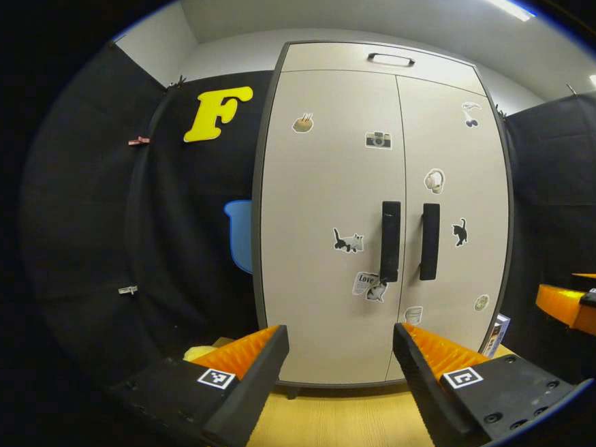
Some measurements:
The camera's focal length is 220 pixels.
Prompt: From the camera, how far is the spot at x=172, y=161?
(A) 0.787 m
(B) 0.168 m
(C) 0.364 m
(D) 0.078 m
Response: A

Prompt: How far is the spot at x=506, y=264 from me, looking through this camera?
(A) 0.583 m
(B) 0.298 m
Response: B

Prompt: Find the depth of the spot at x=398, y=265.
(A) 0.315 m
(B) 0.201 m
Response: A

